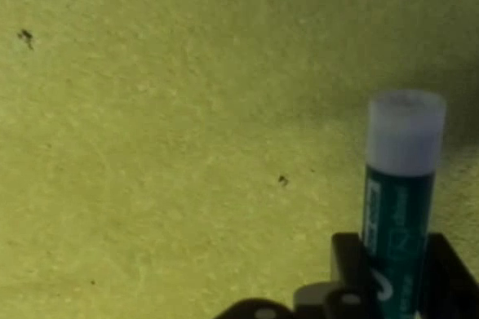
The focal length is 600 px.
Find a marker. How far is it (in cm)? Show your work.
Pixel: (405, 111)
Edges: (364, 212), (427, 219)
Size in pixels = sqrt((427 - 364)**2 + (219 - 212)**2) = 63 px
Physical size ~ 1.6 cm
Depth = focal length * physical size / size in pixels = 600 * 1.6 / 63 = 15.2 cm
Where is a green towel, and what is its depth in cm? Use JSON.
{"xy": [129, 47], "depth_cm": 21.8}
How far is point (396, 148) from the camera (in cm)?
14.7
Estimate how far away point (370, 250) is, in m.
0.159
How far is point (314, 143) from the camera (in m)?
0.215
